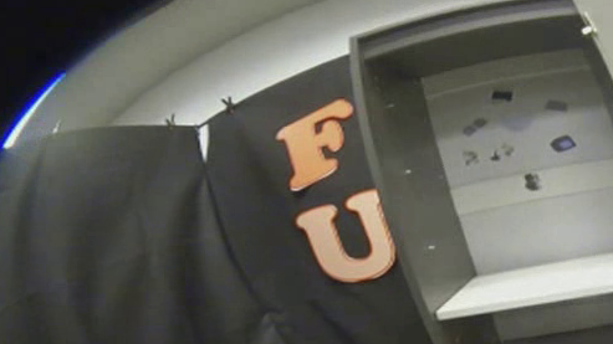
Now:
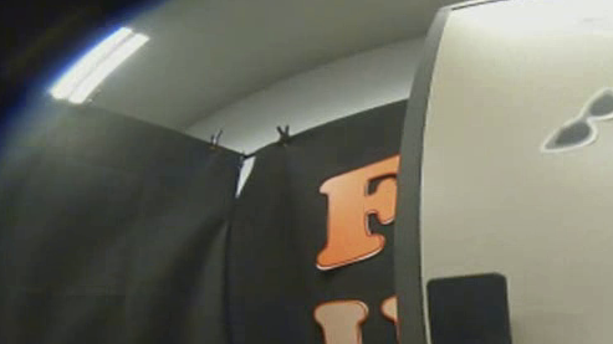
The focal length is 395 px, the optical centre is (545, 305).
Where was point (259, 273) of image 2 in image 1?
[232, 211]
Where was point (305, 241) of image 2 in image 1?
[275, 176]
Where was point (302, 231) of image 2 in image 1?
[271, 169]
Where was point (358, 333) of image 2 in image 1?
[332, 226]
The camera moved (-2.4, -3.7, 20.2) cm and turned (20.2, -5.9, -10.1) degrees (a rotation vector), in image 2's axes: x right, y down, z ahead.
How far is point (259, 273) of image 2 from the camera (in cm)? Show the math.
Match in image 1: (232, 211)
Lens distortion: too large to triangulate
Estimated depth ≈ 95.9 cm
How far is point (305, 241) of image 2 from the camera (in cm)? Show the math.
Match in image 1: (275, 176)
Lens distortion: too large to triangulate
Estimated depth ≈ 100.2 cm
